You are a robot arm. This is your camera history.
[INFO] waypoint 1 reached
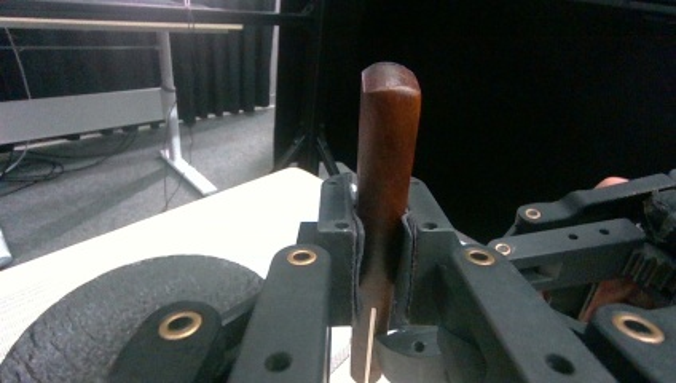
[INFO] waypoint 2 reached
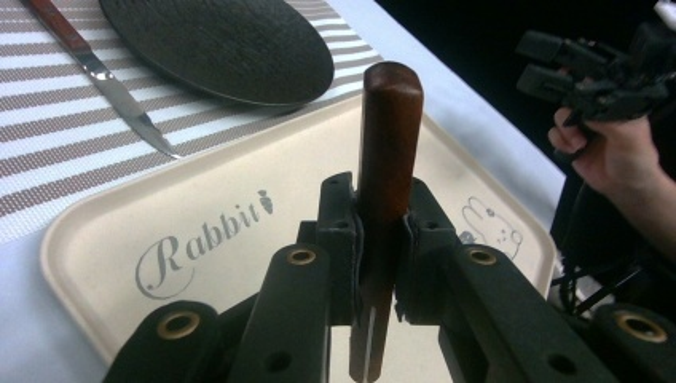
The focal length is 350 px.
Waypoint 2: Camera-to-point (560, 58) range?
37.8 centimeters
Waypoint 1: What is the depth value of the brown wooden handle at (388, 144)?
7.7 centimeters
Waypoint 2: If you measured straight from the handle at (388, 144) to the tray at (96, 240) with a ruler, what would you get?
17.6 centimeters
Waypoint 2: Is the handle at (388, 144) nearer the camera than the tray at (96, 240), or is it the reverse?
the handle
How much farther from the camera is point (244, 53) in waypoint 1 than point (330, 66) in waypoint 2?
197.3 centimeters
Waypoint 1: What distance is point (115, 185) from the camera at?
157.4 centimeters
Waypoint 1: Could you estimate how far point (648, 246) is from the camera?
11.6 centimeters
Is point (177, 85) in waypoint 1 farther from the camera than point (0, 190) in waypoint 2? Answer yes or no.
yes
